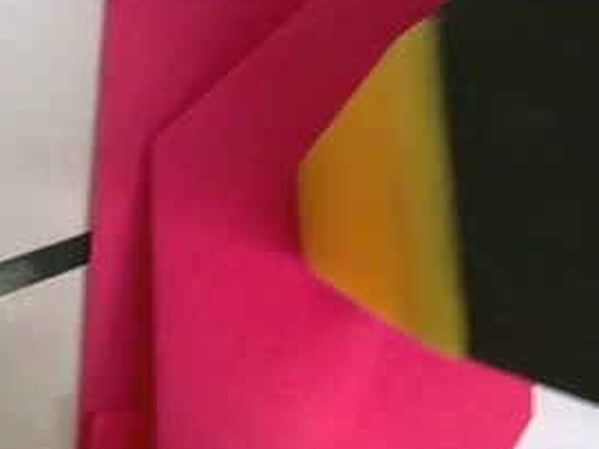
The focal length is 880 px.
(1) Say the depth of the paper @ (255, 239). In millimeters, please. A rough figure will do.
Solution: 131
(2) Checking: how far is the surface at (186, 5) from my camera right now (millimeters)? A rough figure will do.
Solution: 129
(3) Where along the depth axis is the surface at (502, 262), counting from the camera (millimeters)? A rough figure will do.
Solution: 89
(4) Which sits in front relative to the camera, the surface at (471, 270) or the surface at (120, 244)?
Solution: surface at (471, 270)
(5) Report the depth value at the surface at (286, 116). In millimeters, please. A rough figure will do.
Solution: 137
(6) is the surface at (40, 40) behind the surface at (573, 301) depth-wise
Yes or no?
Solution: Yes
